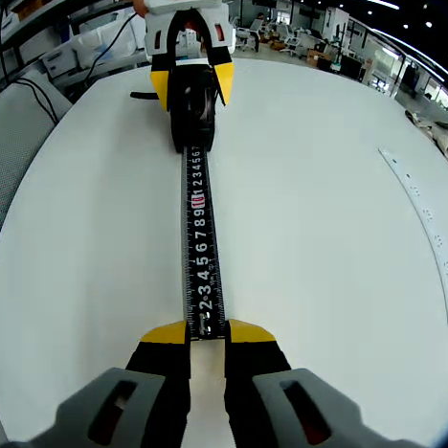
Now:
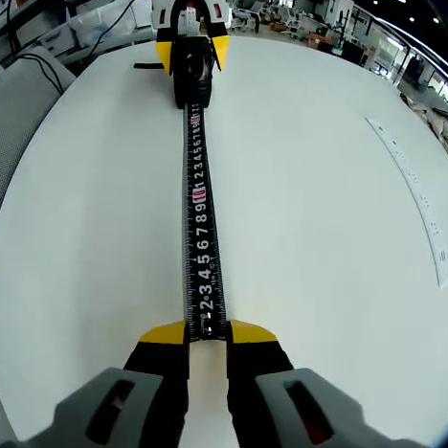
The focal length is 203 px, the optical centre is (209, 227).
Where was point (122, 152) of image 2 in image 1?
[116, 206]
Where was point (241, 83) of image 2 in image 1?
[248, 116]
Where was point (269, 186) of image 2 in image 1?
[283, 252]
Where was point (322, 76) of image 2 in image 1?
[331, 101]
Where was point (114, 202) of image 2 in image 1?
[109, 270]
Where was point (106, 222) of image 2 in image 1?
[102, 293]
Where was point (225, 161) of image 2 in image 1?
[233, 222]
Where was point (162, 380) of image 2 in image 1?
on the gripper
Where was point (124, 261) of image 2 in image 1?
[124, 339]
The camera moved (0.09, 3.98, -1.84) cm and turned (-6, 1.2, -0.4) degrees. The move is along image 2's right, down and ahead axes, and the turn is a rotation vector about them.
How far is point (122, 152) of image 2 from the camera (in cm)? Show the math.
Same point in image 1: (116, 206)
Lens distortion: too large to triangulate
Depth ≈ 18.6 cm
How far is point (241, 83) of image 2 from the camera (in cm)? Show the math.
Same point in image 1: (248, 116)
Lens distortion: too large to triangulate
Depth ≈ 24.5 cm
